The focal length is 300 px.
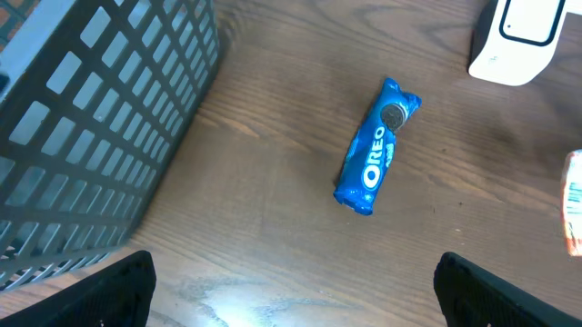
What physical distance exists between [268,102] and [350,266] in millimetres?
257

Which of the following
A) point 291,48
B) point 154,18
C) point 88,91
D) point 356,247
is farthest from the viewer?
point 291,48

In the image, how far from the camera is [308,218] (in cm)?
39.3

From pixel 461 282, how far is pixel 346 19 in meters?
0.482

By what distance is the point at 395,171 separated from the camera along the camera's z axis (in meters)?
0.411

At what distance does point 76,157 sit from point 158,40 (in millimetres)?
122

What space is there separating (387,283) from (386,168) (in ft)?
0.480

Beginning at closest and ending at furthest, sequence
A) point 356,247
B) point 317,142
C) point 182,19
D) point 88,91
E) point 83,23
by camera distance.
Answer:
point 83,23
point 88,91
point 182,19
point 356,247
point 317,142

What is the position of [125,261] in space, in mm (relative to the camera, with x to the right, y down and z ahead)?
(-49, 28, 86)

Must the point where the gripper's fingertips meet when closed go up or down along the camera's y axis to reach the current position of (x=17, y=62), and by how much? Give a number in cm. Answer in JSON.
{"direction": "up", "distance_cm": 8.7}

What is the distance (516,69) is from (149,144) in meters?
0.494

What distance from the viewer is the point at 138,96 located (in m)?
0.266

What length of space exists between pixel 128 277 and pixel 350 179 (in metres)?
0.315

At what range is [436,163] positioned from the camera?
0.414m

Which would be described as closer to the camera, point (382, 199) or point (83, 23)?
point (83, 23)

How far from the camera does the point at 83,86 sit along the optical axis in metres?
0.198

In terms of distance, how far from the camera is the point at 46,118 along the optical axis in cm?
17.8

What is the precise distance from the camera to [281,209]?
1.302 feet

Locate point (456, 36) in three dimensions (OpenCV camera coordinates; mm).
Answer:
(263, -205, 470)

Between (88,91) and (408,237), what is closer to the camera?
(88,91)

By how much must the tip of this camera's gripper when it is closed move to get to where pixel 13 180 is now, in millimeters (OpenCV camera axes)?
(-166, -24, 79)

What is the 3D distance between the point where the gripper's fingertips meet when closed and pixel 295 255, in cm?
29.8

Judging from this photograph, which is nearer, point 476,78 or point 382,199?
point 382,199

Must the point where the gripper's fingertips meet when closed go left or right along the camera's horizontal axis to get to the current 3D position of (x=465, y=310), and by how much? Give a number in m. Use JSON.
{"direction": "right", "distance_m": 0.049}

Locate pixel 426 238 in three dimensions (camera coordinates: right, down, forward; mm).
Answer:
(174, 97, 386)

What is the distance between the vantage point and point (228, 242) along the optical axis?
1.262ft

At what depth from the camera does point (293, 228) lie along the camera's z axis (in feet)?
1.280
